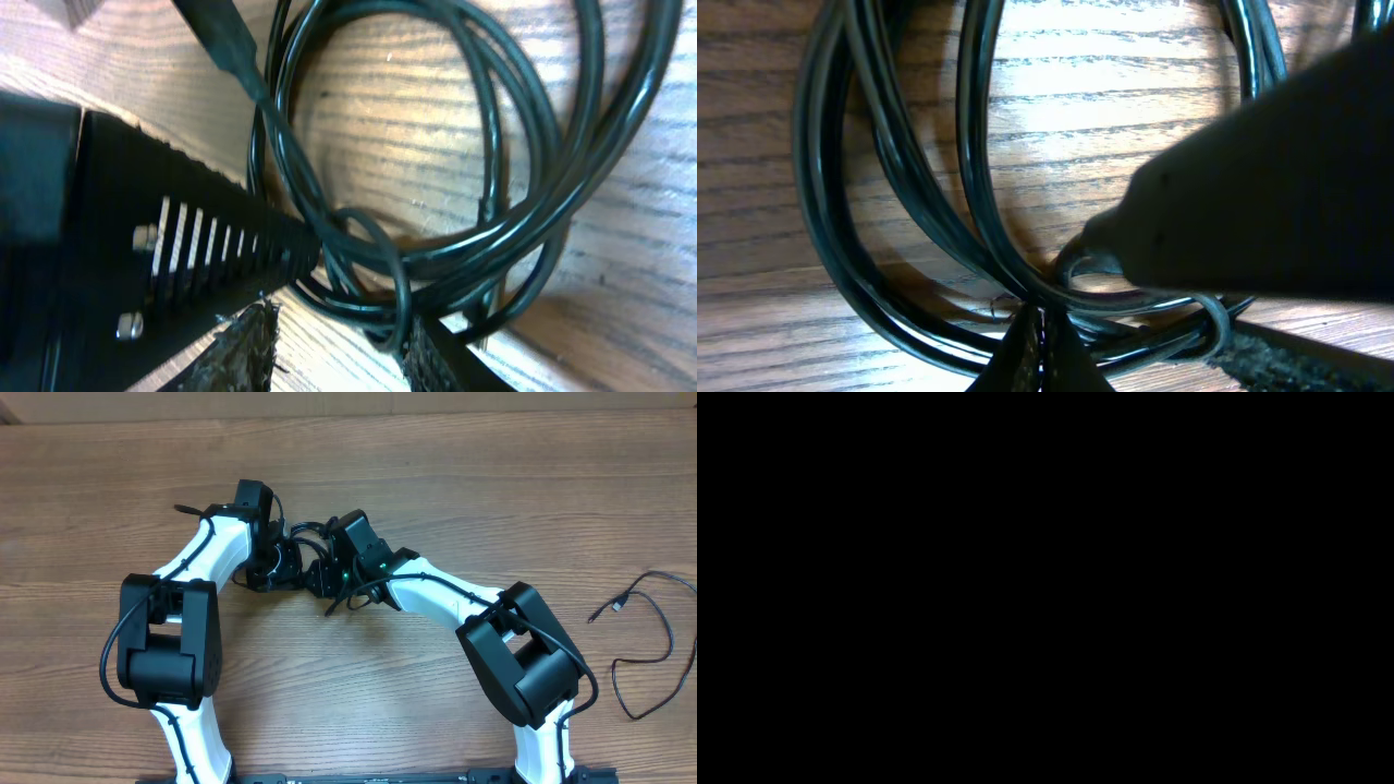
Prompt: how far is it the point at (x=240, y=99) to the coil at (x=469, y=164)
Reply in plain English.
Response: Straight line: 110mm.

Prompt: Does the point at (x=240, y=99) lie farther from the camera than the point at (x=326, y=260)?
Response: yes

Prompt: What's the distance to the point at (x=527, y=257) from the camera position? Reply in plain English.
Response: It's roughly 99mm from the lens.

